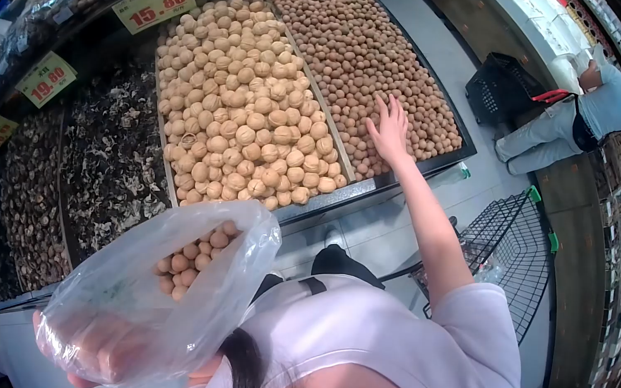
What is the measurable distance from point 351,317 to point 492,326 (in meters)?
0.153

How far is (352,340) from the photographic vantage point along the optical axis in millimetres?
216

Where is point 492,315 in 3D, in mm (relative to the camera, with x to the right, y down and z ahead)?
(196, 123, 195)

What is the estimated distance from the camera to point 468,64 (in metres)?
1.503

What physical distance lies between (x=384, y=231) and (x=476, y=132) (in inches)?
41.64

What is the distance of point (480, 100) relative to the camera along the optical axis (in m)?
1.417

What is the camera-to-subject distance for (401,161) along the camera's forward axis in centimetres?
48.3

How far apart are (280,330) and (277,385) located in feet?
0.234

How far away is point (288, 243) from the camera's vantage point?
133.5 cm

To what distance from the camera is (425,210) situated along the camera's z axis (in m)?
0.416

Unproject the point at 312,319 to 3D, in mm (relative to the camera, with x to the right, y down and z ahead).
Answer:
(3, 137, 254)

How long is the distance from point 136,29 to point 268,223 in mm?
697

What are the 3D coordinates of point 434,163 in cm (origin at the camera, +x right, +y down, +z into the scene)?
(32.0, -8.0, 59.7)

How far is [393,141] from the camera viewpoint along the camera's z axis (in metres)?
0.505

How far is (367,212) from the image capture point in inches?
54.95

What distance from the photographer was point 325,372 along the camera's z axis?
0.610 ft

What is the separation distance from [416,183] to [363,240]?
94.9 centimetres
